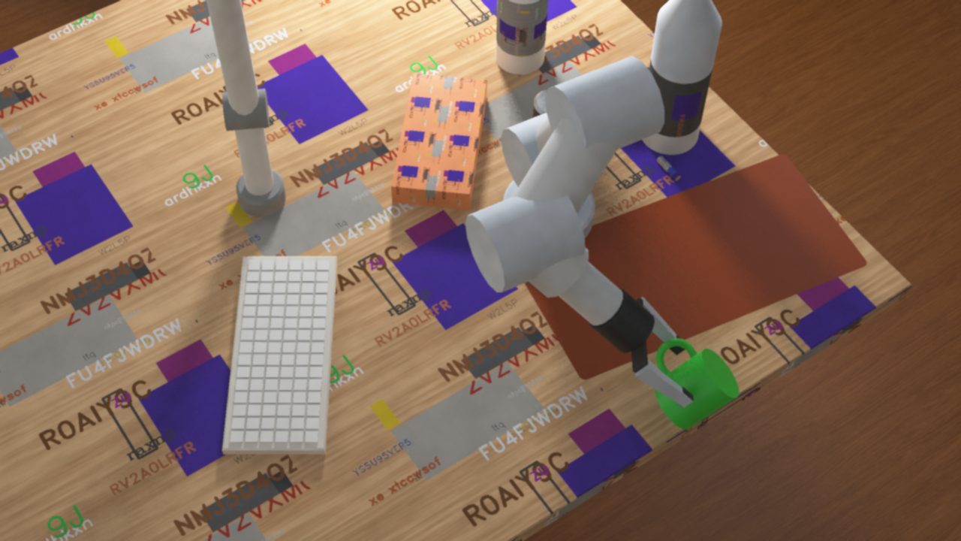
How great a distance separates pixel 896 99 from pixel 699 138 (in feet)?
4.361

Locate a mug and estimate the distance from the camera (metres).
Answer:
[699, 382], 1.764 metres

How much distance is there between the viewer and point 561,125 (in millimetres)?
1691

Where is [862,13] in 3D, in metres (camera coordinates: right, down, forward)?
(0.919, -0.619, 3.443)

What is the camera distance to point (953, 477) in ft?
8.984

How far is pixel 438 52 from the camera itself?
2.224 metres

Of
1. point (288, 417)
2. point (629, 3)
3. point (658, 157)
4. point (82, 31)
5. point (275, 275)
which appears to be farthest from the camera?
point (629, 3)

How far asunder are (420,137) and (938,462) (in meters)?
1.311

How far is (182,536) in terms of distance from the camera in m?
1.758

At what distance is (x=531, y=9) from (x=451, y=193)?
0.993 ft

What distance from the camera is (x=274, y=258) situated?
6.500ft

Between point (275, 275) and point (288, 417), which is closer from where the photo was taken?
point (288, 417)

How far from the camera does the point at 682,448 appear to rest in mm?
2766

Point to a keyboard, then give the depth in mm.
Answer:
(281, 357), 1890 mm

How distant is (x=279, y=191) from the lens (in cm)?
202.2

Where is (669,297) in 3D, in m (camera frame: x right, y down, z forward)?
(0.260, 0.038, 1.968)

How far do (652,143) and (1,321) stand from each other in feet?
3.127

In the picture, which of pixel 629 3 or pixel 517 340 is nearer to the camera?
pixel 517 340

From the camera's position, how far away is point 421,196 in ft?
6.680
